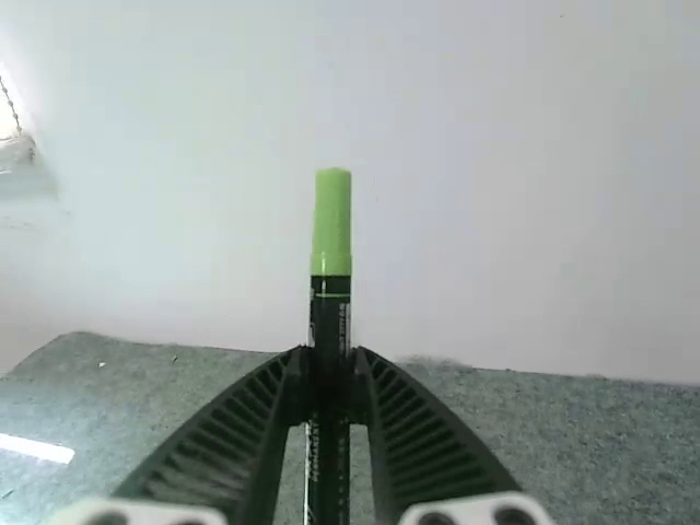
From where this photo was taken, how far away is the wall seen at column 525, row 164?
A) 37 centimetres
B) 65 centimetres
A
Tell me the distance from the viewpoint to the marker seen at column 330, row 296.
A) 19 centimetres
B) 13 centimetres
B
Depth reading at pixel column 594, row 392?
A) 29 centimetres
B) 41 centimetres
B
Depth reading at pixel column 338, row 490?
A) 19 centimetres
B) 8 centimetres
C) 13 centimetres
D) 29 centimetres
C
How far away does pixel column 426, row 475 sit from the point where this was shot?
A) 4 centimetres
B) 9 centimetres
B
